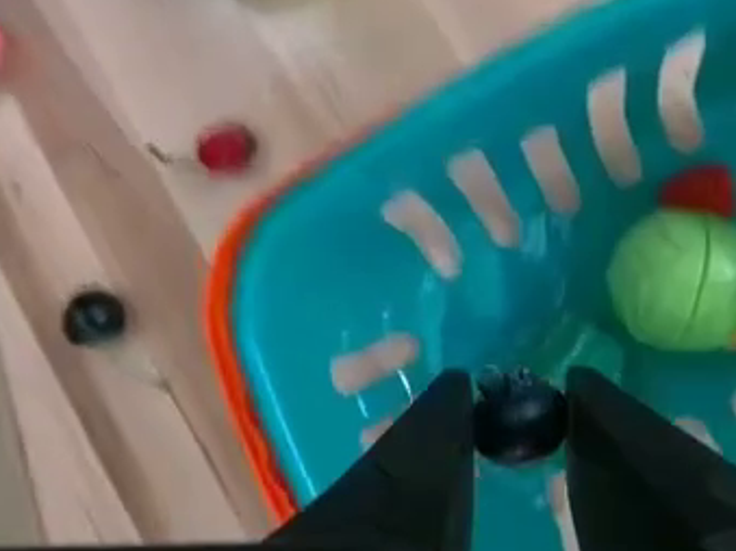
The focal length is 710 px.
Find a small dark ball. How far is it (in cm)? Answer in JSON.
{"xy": [515, 415], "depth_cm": 9.8}
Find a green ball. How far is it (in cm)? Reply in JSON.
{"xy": [684, 278], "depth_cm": 23.1}
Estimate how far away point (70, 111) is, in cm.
30.6
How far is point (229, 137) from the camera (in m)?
0.283
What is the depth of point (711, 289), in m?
0.230
